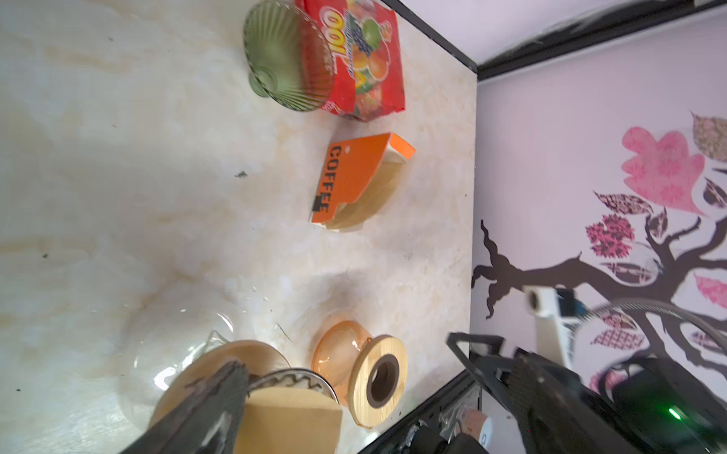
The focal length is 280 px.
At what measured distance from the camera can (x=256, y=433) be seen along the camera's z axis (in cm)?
21.6

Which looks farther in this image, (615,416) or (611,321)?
(611,321)

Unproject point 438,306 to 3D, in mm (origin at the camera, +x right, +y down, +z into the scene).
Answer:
(167, 163, 618)

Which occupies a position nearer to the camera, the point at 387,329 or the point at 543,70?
the point at 387,329

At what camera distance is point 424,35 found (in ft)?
1.773

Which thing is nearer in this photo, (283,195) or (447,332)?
(283,195)

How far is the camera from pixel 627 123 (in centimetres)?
53.4

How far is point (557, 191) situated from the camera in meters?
0.629

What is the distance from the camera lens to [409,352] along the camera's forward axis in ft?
1.826

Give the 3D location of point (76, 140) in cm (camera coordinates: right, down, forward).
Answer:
(-23.4, -6.6, 23.9)

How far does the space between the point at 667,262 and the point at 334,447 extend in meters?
0.669

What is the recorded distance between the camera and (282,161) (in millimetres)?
358

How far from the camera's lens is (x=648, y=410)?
256mm

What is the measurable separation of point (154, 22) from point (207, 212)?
0.170 meters

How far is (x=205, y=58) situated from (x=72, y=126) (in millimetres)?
128

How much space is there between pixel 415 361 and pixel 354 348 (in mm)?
239

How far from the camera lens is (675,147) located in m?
0.487

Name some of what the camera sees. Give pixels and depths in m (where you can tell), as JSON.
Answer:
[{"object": "green glass cone", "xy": [283, 61]}, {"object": "orange filter pack", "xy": [352, 179], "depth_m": 0.347}]
